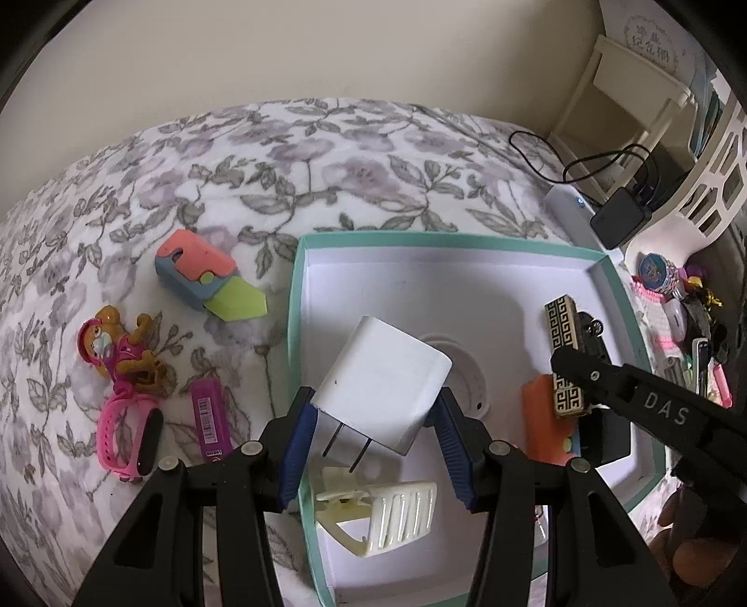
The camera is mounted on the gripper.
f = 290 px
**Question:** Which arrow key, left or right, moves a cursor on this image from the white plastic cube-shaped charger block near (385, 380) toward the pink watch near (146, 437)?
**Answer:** left

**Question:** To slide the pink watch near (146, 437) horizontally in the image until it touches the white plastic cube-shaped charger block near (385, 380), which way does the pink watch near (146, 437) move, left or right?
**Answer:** right

